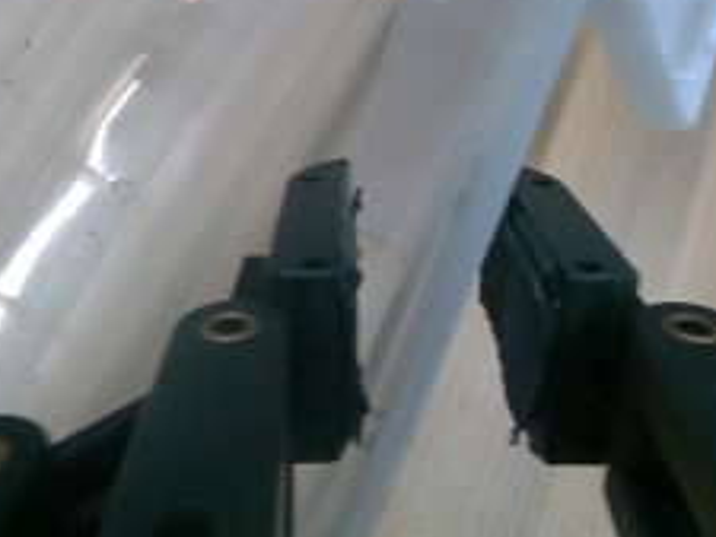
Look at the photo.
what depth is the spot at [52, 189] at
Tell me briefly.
17.9 centimeters from the camera.
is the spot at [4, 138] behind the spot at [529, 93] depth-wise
yes
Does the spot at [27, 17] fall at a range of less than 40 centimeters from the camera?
yes
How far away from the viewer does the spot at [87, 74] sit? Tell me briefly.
Roughly 18.9 centimeters.
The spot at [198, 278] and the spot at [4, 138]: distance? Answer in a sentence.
It comes to 6.4 centimeters.
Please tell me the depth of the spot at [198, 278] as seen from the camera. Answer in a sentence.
It's roughly 17.7 centimeters from the lens.
